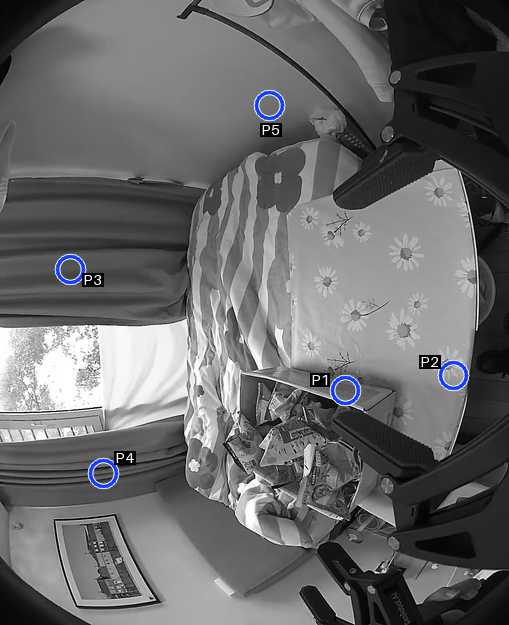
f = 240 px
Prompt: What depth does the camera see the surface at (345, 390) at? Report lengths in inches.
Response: 14.6

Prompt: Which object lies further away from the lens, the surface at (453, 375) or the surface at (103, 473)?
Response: surface at (103, 473)

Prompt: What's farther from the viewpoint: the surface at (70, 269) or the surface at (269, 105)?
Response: surface at (70, 269)

